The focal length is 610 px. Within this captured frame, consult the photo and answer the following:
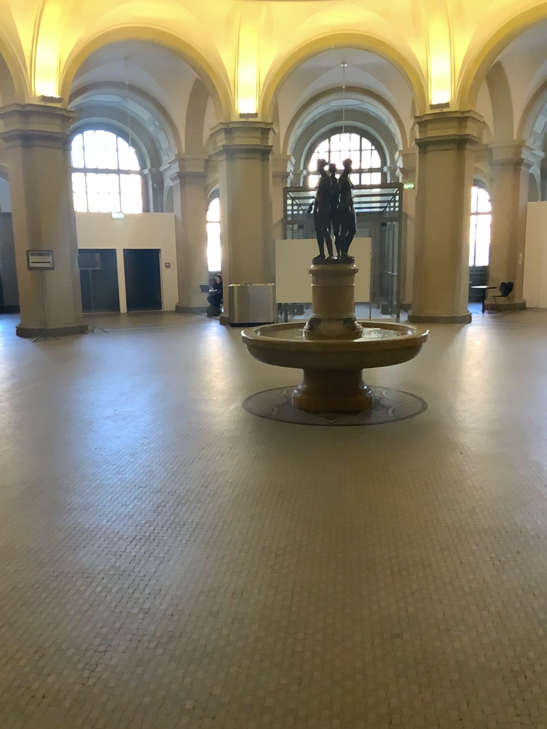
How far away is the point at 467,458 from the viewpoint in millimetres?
4645

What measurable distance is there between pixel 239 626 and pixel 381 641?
0.59 m

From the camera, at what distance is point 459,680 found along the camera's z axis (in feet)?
7.25

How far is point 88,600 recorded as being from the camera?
2760 millimetres

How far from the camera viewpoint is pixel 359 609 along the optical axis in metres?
2.65

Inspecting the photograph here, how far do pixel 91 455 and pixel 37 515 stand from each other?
43.8 inches

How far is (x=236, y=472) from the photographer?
14.4ft

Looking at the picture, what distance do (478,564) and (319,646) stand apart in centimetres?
108

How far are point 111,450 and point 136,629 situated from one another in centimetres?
254

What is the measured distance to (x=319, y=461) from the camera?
4621 mm

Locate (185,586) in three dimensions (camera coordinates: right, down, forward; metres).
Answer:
(-0.41, 1.09, 2.87)

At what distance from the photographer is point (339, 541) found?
10.9ft

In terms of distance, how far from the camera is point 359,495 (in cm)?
396

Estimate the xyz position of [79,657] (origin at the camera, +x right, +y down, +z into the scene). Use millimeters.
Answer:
(-751, 1176, 2361)

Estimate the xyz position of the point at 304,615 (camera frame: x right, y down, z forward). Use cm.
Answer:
(14, 112, 262)

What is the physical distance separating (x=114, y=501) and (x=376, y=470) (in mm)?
1860

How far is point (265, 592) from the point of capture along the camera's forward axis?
281 cm
